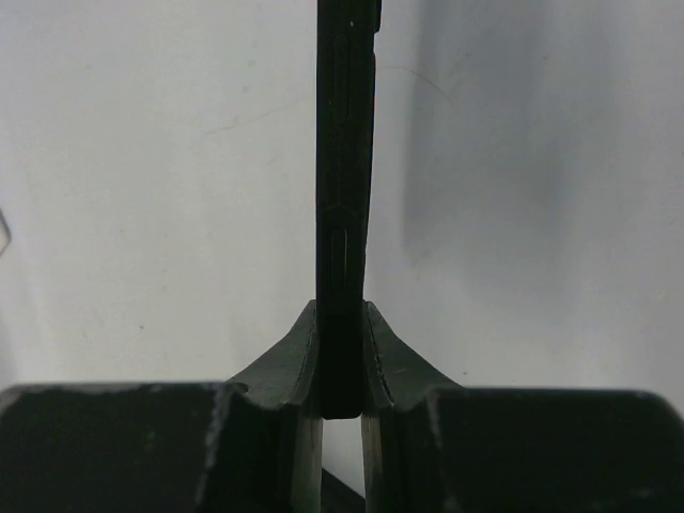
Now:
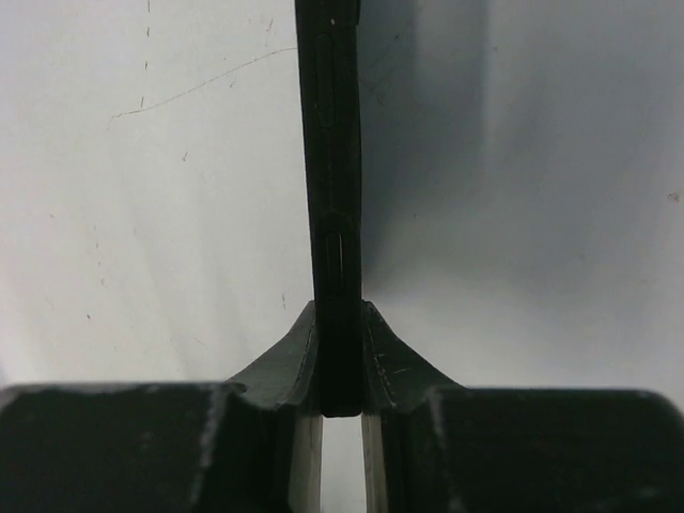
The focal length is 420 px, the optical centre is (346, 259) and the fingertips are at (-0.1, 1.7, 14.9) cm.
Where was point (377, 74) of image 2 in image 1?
[451, 82]
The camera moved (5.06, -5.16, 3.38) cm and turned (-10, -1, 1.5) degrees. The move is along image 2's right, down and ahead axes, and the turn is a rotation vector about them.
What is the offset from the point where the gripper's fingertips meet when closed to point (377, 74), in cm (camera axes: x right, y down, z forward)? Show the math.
Same point in image 1: (451, 82)
Lens distortion: small
Without the rotation = (451, 82) rotated by (10, 1, -1.5) degrees = (463, -17)
Disparity in y = -17 - 74 = -91 px
Pixels from centre = -17 - 259 = -276 px
Depth = (focal length * move down - pixels from centre * move ahead) / disparity = (420 * (-5.16) - (-276) * 3.38) / (-91) = (-2167.2 - (-932.88)) / (-91) = -1234.32 / (-91) = 13.6 cm
Right of the camera = (x - centre x) * depth / focal length = (377 - 346) * 13.6 / 420 = 1.0 cm
Down from the camera = (y - centre y) * depth / focal length = (74 - 259) * 13.6 / 420 = -6.0 cm
From the fingertips = (right, down, depth) - fingertips = (1.0, -6.0, 13.6) - (-0.1, 1.7, 14.9) = (1.1, -7.7, -1.3) cm
Would closing now pinch that exact spot? no
